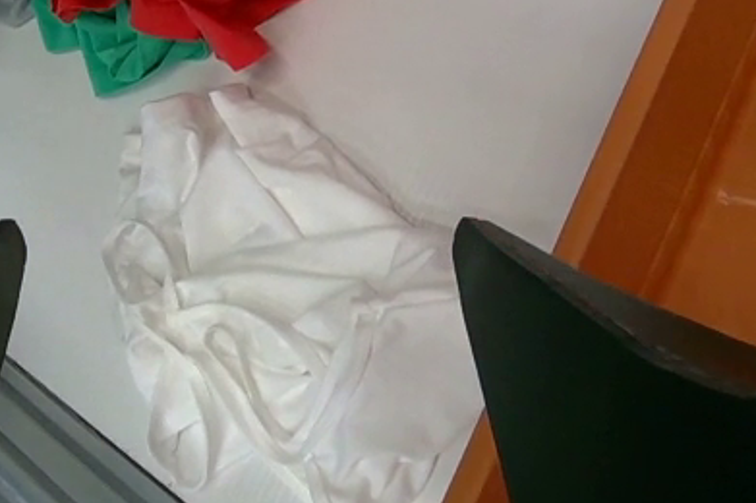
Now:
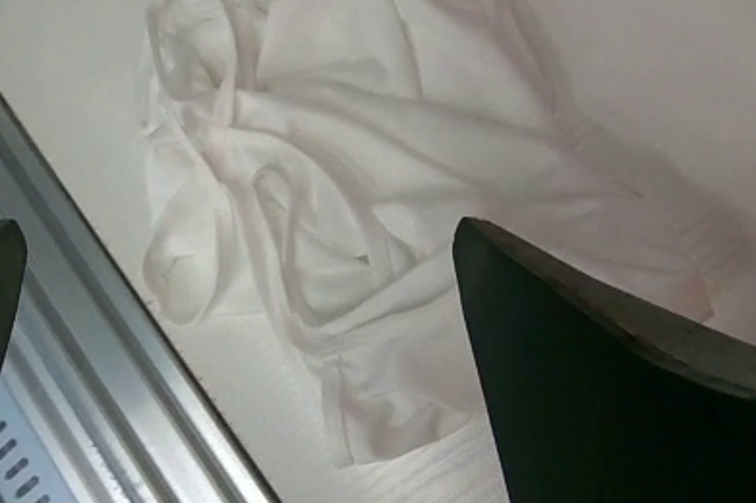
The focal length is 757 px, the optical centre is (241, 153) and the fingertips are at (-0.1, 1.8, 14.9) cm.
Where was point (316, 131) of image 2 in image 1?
[238, 287]
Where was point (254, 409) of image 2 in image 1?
out of view
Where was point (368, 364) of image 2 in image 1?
[333, 448]
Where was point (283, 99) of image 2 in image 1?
[209, 275]
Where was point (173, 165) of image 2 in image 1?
[148, 357]
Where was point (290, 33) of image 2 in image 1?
[202, 230]
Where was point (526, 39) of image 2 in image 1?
[357, 169]
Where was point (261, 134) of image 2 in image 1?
[202, 306]
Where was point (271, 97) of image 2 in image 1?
[201, 277]
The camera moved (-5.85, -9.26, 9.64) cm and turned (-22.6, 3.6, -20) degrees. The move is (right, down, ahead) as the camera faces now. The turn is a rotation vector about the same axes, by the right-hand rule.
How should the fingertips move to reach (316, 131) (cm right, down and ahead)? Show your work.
Match in image 1: (238, 287)
Lens distortion: small
Without the rotation = (238, 287) rotated by (22.6, -3.6, 20) degrees = (197, -27)
Parallax in y = -27 - 131 = -158 px
Pixels from centre = -27 - 153 = -180 px
Depth = (focal length * move down - pixels from centre * move ahead) / parallax = (757 * (-9.26) - (-180) * 9.64) / (-158) = (-7009.82 - (-1735.2)) / (-158) = -5274.62 / (-158) = 33.4 cm
Right of the camera = (x - centre x) * depth / focal length = (316 - 241) * 33.4 / 757 = 3.3 cm
Down from the camera = (y - centre y) * depth / focal length = (131 - 153) * 33.4 / 757 = -1.0 cm
From the fingertips = (right, down, depth) - fingertips = (3.3, -1.0, 33.4) - (-0.1, 1.8, 14.9) = (3.4, -2.8, 18.5) cm
If I closed now, would that point be between the fingertips? no
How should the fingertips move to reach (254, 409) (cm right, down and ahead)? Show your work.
Match in image 1: out of view, so can't triangulate
Estimated depth ~ 35.1 cm
Right of the camera = (x - centre x) * depth / focal length = (254 - 241) * 35.1 / 757 = 0.6 cm
Down from the camera = (y - centre y) * depth / focal length = (409 - 153) * 35.1 / 757 = 11.9 cm
From the fingertips = (right, down, depth) - fingertips = (0.6, 11.9, 35.1) - (-0.1, 1.8, 14.9) = (0.7, 10.1, 20.2) cm
If I closed now, would that point be between the fingertips? no
